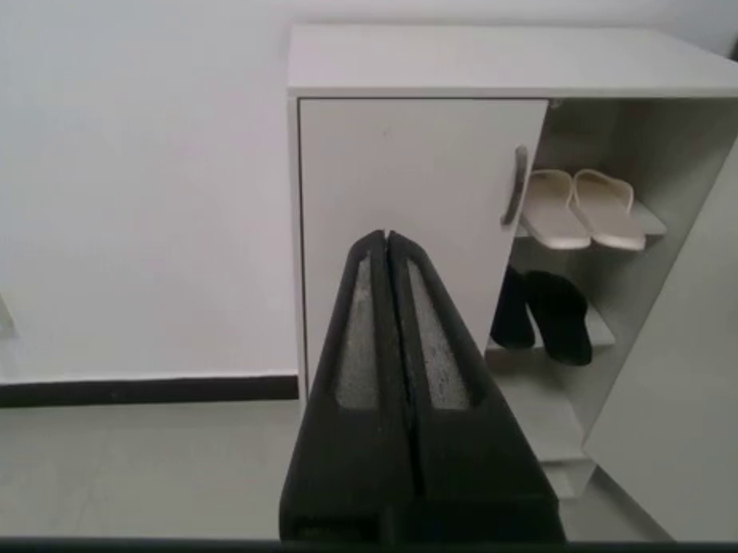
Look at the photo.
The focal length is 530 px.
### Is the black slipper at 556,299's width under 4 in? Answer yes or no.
Yes.

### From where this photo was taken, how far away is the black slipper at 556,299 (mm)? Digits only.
781

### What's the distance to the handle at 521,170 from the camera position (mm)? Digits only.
483

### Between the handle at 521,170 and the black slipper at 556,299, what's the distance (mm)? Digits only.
361

